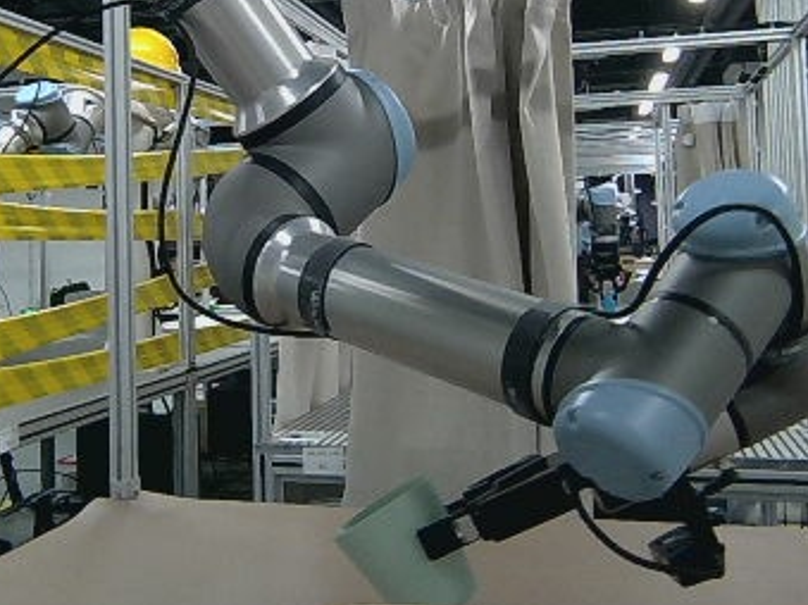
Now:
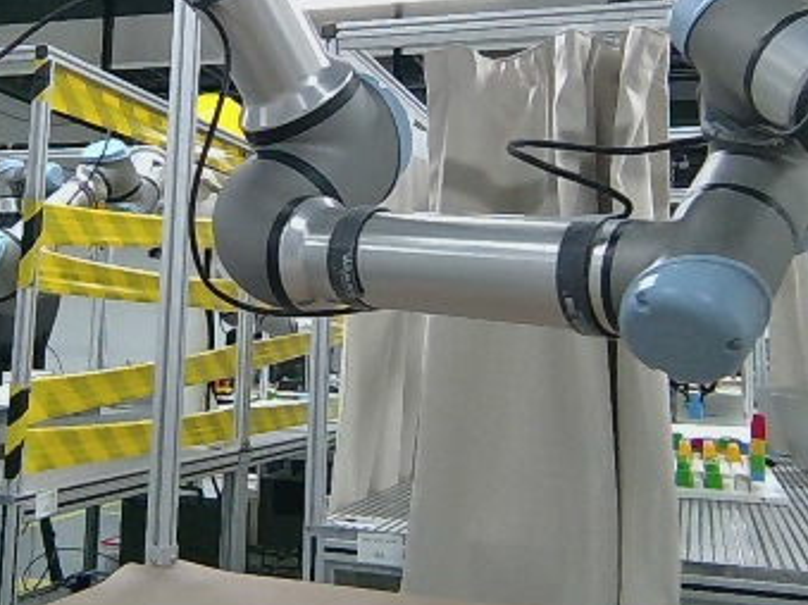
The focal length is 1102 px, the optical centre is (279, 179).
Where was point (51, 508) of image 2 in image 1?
[12, 442]
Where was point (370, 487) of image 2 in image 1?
[312, 399]
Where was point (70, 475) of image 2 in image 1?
[28, 409]
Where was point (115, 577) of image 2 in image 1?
[84, 511]
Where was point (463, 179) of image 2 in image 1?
hidden
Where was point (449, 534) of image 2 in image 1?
[386, 444]
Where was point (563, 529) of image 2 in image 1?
[488, 433]
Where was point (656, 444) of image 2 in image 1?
hidden
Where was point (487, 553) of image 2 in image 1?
[421, 459]
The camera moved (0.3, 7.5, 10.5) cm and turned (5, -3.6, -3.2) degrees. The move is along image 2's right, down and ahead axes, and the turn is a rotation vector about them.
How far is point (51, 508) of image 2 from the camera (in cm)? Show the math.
Same point in image 1: (12, 442)
Lens distortion: small
With the camera's turn undone = (12, 442) rotated by (-5, 3.6, 3.2) degrees = (62, 528)
Disparity in y = 528 - 508 = 20 px
Pixels from centre = 528 - 179 = 349 px
Depth = (focal length * move down - pixels from centre * move ahead) / disparity = (1102 * 7.5 - 349 * 10.5) / 20 = (8265 - 3664.5) / 20 = 4600.5 / 20 = 230.0 cm
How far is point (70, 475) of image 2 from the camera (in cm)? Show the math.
Same point in image 1: (28, 409)
Lens distortion: small
With the camera's turn undone = (28, 409) rotated by (-5, 3.6, 3.2) degrees = (80, 495)
Disparity in y = 495 - 475 = 20 px
Pixels from centre = 495 - 179 = 316 px
Depth = (focal length * move down - pixels from centre * move ahead) / disparity = (1102 * 7.5 - 316 * 10.5) / 20 = (8265 - 3318) / 20 = 4947 / 20 = 247.3 cm
